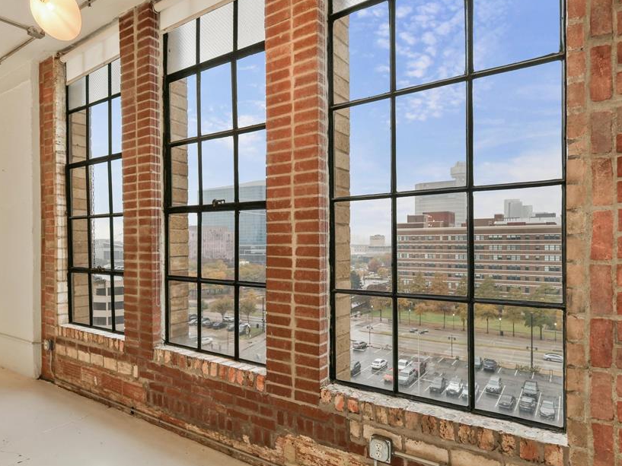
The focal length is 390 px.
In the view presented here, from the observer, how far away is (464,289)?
6.12 ft

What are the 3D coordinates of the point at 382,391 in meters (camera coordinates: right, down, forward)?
(0.36, 0.82, 2.05)

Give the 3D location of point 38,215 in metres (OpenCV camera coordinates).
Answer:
(-2.72, -0.17, 3.77)

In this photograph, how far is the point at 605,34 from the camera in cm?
151

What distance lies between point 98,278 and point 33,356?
1.19 m

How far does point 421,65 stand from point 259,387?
1959 mm

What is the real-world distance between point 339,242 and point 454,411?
99cm

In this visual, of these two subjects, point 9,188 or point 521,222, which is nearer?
point 521,222

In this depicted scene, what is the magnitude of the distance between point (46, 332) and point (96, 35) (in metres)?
2.81

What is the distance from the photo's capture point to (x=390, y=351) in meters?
2.04

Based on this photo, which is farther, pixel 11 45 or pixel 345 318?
pixel 11 45

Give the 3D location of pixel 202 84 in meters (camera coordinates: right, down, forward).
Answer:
(-0.78, -1.05, 2.76)

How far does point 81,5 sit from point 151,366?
2775 mm

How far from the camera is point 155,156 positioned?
288 centimetres

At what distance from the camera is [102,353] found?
318 centimetres

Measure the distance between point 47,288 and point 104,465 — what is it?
81.8 inches

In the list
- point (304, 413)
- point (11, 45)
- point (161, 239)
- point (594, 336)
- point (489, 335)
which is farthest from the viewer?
point (11, 45)

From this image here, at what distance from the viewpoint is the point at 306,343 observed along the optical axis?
2.13 m

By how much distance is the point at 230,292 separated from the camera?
2.59 meters

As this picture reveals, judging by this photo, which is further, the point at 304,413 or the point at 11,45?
the point at 11,45

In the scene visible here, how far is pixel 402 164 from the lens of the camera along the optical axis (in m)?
2.02

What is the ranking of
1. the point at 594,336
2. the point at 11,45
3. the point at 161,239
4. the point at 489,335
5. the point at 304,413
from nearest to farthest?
1. the point at 594,336
2. the point at 489,335
3. the point at 304,413
4. the point at 161,239
5. the point at 11,45

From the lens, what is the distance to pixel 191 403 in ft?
8.60
